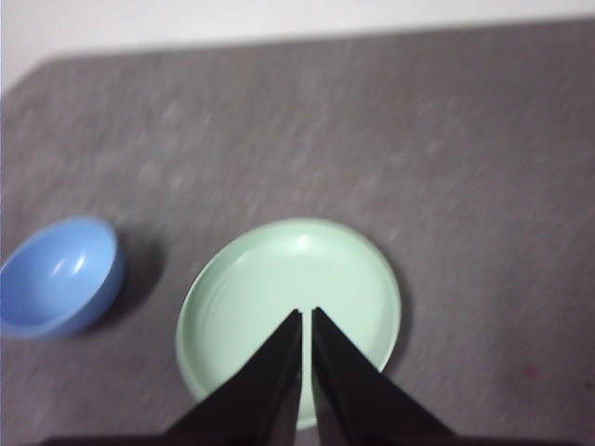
Operator: Horizontally in the image, is the bowl located at [60, 281] on the left or the right of the plate located at [307, 264]?
[A] left
[B] right
Robot: A
Operator: gripper goes 0.5 metres forward, fingertips past the plate located at [307, 264]?
[A] No
[B] Yes
Robot: B
